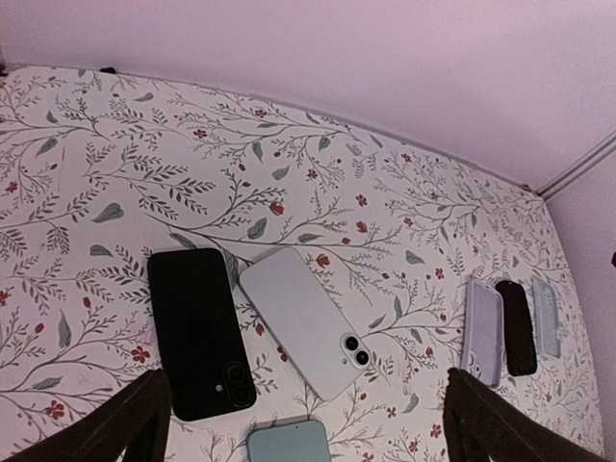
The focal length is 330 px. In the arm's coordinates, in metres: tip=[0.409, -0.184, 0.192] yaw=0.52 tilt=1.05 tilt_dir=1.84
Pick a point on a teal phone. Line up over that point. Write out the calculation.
Teal phone: pixel (290, 444)
Going straight down, the gripper lands at: (217, 397)
Error right in the image: about 0.065 m
Error up in the image: about -0.039 m
Image right, in the arm's axes = (cos(yaw), sin(yaw)) = (cos(0.52), sin(0.52)) = (0.868, 0.497)
Image up, in the arm's axes = (-sin(yaw), cos(yaw)) = (-0.497, 0.868)
Move = error right * image right + error up * image up = 0.065 * (0.868, 0.497) + (-0.039) * (-0.497, 0.868) = (0.076, -0.002) m
Target = tip + move = (0.409, -0.184) + (0.076, -0.002) = (0.485, -0.186) m
Length of the move = sqrt(0.076^2 + (-0.002)^2) = 0.076 m
Already lined up (within 0.02 m)? 0.076 >= 0.02, so no
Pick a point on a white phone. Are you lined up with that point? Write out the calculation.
White phone: pixel (306, 322)
Going straight down, the gripper lands at: (217, 397)
Error right in the image: about 0.076 m
Error up in the image: about 0.074 m
Image right, in the arm's axes = (cos(yaw), sin(yaw)) = (cos(0.52), sin(0.52)) = (0.868, 0.497)
Image up, in the arm's axes = (-sin(yaw), cos(yaw)) = (-0.497, 0.868)
Move = error right * image right + error up * image up = 0.076 * (0.868, 0.497) + 0.074 * (-0.497, 0.868) = (0.029, 0.102) m
Target = tip + move = (0.409, -0.184) + (0.029, 0.102) = (0.438, -0.082) m
Length of the move = sqrt(0.029^2 + 0.102^2) = 0.106 m
Lined up (within 0.02 m)? 0.106 >= 0.02, so no
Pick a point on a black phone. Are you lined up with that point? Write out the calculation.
Black phone: pixel (197, 328)
Going straight down, the gripper lands at: (217, 397)
Error right in the image: about -0.022 m
Error up in the image: about 0.055 m
Image right, in the arm's axes = (cos(yaw), sin(yaw)) = (cos(0.52), sin(0.52)) = (0.868, 0.497)
Image up, in the arm's axes = (-sin(yaw), cos(yaw)) = (-0.497, 0.868)
Move = error right * image right + error up * image up = -0.022 * (0.868, 0.497) + 0.055 * (-0.497, 0.868) = (-0.046, 0.037) m
Target = tip + move = (0.409, -0.184) + (-0.046, 0.037) = (0.363, -0.147) m
Length of the move = sqrt((-0.046)^2 + 0.037^2) = 0.059 m
Lined up (within 0.02 m)? 0.059 >= 0.02, so no
